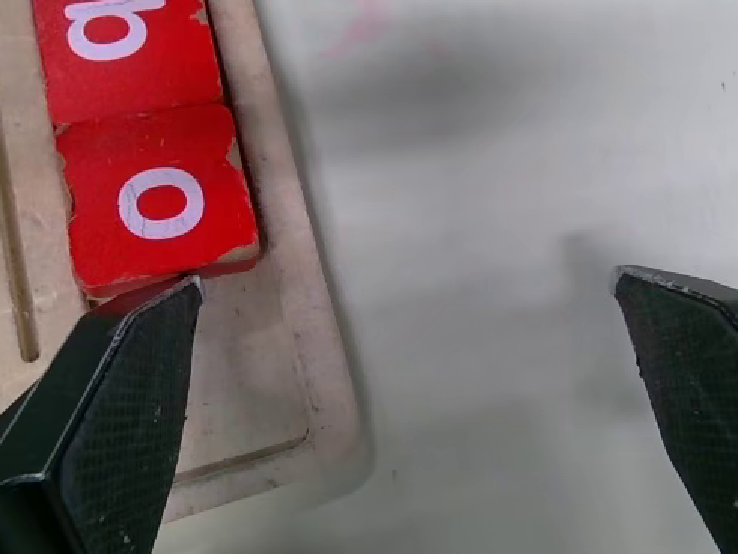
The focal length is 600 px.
Estimate the camera's range to the spot at pixel (201,280). Answer in millimeters. A rough figure will do. Digits only. Answer: 111
Depth estimate for the spot at pixel (612,191), please. Answer in millimeters. A rough figure will do. Digits only. Answer: 147
Is the spot at pixel (463,399) less than 87 mm away from where the picture was taken? Answer: Nope.
Depth of the spot at pixel (470,5) from the viewer, in millimeters? A rough figure will do. Digits only. Answer: 151
